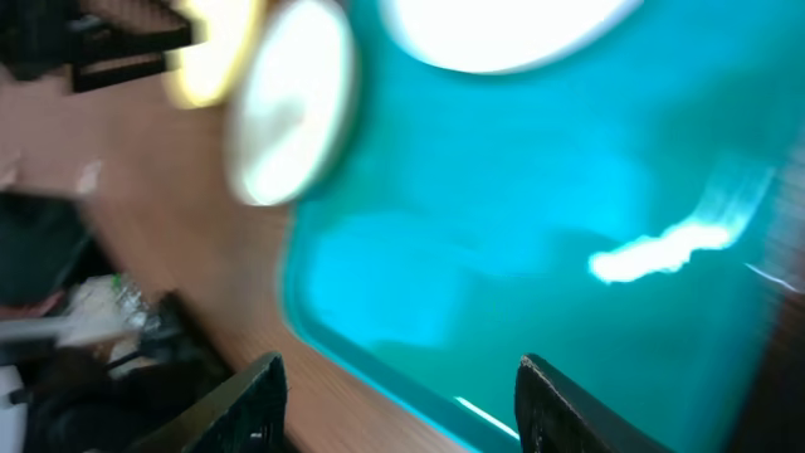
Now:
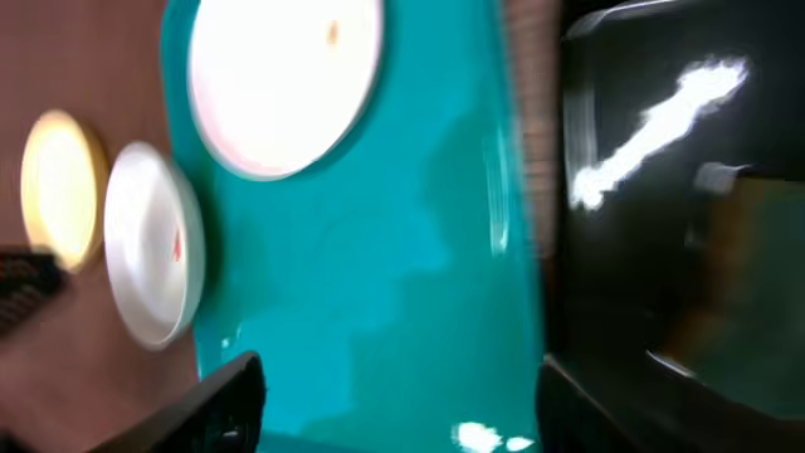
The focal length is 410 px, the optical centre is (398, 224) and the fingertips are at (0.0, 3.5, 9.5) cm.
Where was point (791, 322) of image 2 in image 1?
out of view
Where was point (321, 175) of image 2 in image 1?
[513, 84]
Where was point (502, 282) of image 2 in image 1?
[702, 290]
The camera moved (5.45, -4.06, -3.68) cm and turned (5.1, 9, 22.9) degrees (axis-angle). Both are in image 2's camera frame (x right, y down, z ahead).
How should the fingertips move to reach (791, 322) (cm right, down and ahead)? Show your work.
Match in image 1: out of view, so can't triangulate
Estimated depth ≈ 16.7 cm
Right of the camera ≈ 16.2 cm
Down from the camera ≈ 4.0 cm
From the fingertips = (right, down, depth) − fingertips = (16.2, 4.0, 16.7) − (0.0, 3.5, 9.5) = (16.2, 0.5, 7.2) cm
Between the fingers? no
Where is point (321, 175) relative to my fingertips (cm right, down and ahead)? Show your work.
Match in image 1: (513, 84)
Lens distortion: small
Corrected for the turn = (513, 84) rotated by (-5.1, -9, -22.9) degrees = (393, 106)
Shift in x = 393 − 321 = 72 px
Pixels from centre = 393 − 398 = -5 px
Depth = (focal length × move right − pixels from centre × move ahead) / shift = (410 × 5.45 − (-5) × (-3.68)) / 72 = (2234.5 − 18.4) / 72 = 2216.1 / 72 = 30.8 cm
Right of the camera = (x − centre x) × depth / focal length = (321 − 398) × 30.8 / 410 = -5.8 cm
Down from the camera = (y − centre y) × depth / focal length = (175 − 224) × 30.8 / 410 = -3.7 cm
From the fingertips = (right, down, depth) − fingertips = (-5.8, -3.7, 30.8) − (0.0, 3.5, 9.5) = (-5.8, -7.2, 21.3) cm
Between the fingers? no
